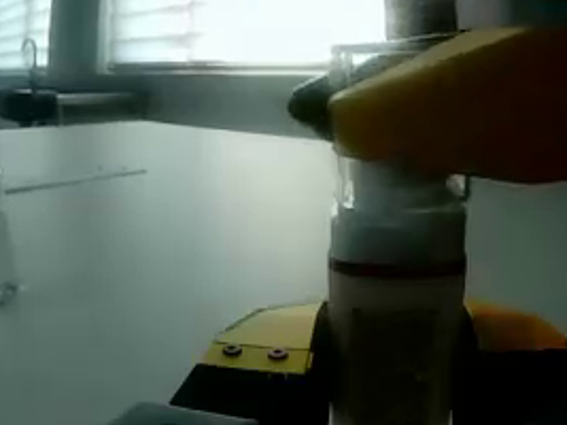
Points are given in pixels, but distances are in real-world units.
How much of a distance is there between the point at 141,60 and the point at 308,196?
1.73m

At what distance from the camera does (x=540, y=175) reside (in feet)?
0.24

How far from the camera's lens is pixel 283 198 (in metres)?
0.47

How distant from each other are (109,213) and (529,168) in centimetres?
38.1

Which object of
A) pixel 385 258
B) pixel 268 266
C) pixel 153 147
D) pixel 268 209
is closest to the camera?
pixel 385 258

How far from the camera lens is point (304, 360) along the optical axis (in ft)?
0.29

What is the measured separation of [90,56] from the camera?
2116 mm

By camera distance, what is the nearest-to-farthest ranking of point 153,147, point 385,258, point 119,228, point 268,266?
point 385,258 < point 268,266 < point 119,228 < point 153,147

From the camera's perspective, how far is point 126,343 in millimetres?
198

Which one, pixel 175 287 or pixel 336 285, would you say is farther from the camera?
pixel 175 287

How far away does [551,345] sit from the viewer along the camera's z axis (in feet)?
0.27

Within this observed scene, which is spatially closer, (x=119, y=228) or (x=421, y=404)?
(x=421, y=404)

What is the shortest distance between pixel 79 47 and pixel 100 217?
2.21 m

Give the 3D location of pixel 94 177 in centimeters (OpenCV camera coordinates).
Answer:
(-23.7, -3.2, 53.0)

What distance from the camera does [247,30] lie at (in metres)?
1.54

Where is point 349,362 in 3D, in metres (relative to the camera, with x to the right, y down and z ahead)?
(0.013, 0.033, 0.094)

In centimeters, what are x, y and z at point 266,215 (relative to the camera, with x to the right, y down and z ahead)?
(-1.5, 0.3, 40.6)

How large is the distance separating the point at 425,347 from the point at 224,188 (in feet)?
1.44

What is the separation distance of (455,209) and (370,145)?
2.1cm

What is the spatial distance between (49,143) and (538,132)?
0.88m

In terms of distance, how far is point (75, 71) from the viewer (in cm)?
222.2

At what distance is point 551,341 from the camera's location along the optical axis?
3.28 inches

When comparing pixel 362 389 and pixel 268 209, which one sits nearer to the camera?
pixel 362 389
